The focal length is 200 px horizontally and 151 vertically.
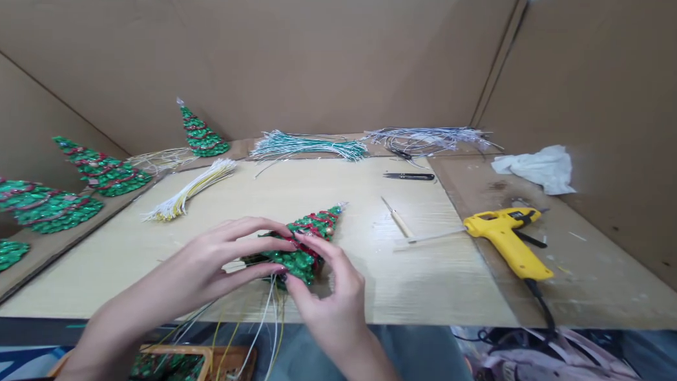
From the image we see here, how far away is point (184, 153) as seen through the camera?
0.607 m

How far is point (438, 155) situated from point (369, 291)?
0.412m

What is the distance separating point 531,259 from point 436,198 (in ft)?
0.534

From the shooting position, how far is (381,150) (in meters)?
0.525

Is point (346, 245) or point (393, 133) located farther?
point (393, 133)

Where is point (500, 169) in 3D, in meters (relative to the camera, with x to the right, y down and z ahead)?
(0.331, -0.057, 0.407)

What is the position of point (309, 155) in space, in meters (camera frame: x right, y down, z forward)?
(-0.077, -0.127, 0.542)

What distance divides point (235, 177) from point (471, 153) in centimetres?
57.8

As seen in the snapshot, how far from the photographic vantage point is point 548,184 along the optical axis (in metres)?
0.348

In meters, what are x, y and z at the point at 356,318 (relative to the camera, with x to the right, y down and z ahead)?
(0.017, 0.152, 0.193)

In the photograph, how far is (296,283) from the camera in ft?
0.683

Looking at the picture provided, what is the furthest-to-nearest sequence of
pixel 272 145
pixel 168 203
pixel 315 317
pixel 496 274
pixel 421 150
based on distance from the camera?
pixel 272 145, pixel 421 150, pixel 168 203, pixel 496 274, pixel 315 317

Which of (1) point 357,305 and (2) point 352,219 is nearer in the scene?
(1) point 357,305

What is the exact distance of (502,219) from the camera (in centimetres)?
28.5

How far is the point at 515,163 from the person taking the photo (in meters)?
0.390

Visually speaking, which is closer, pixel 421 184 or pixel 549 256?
pixel 549 256

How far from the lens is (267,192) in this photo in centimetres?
43.3

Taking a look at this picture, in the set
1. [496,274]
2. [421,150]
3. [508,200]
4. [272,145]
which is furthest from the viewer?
[272,145]

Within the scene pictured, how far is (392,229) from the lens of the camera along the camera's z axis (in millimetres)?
330

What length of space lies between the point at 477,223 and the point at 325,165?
1.126 feet

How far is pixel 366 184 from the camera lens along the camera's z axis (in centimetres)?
42.5

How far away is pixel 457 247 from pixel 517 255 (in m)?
0.065

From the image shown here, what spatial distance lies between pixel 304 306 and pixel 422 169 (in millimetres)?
390
